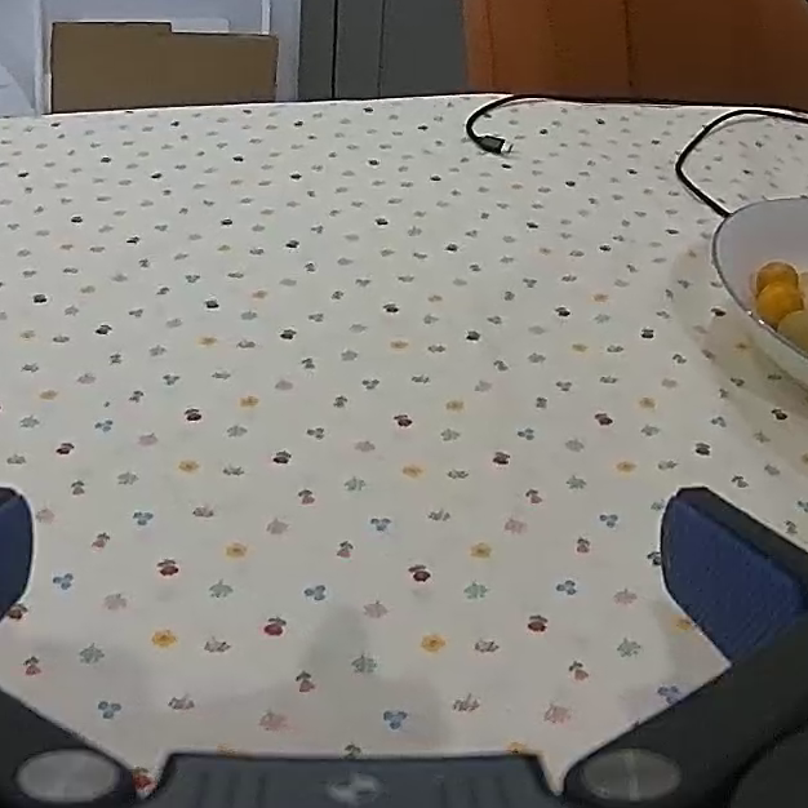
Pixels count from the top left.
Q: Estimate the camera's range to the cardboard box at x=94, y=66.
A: approximately 183.5 centimeters
